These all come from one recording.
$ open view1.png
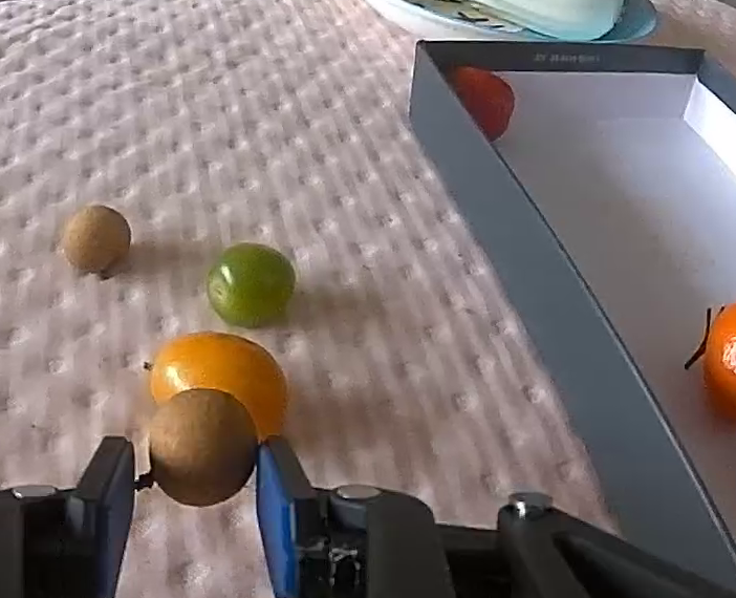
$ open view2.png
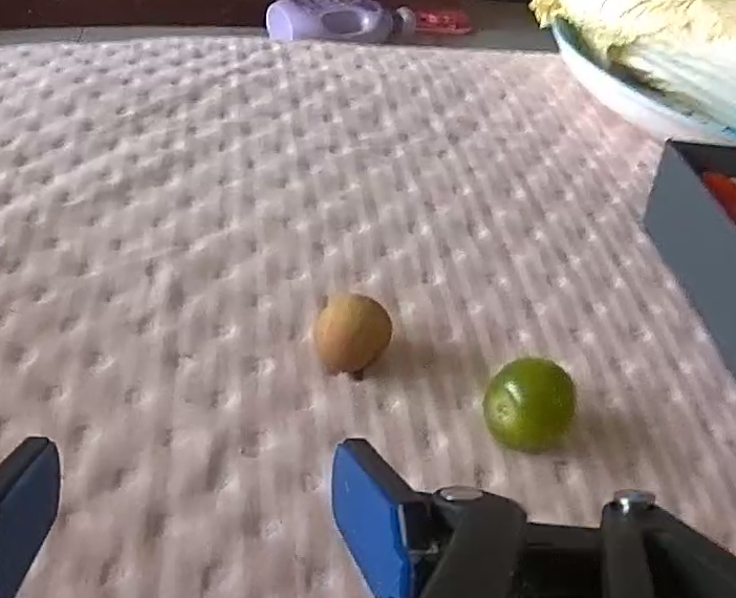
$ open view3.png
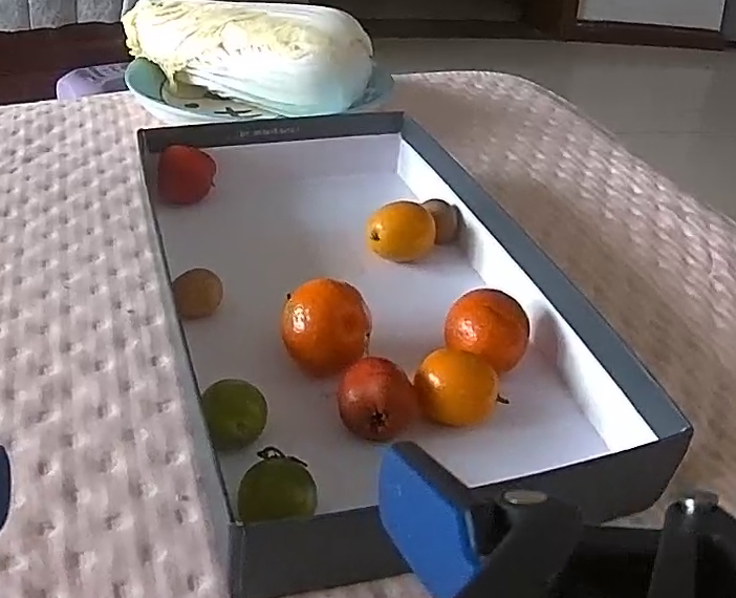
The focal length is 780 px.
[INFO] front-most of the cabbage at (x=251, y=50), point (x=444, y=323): Point (x=444, y=323).
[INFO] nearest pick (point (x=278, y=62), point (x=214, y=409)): Point (x=214, y=409).
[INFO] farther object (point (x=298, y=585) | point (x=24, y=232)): Point (x=24, y=232).
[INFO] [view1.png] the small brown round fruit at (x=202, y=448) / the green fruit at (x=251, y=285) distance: 10.2 centimeters.
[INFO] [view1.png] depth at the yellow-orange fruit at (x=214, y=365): 20.9 centimeters.
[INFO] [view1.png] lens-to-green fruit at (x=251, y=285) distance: 24.7 centimeters.
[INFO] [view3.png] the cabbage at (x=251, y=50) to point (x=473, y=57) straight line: 208.0 centimeters.
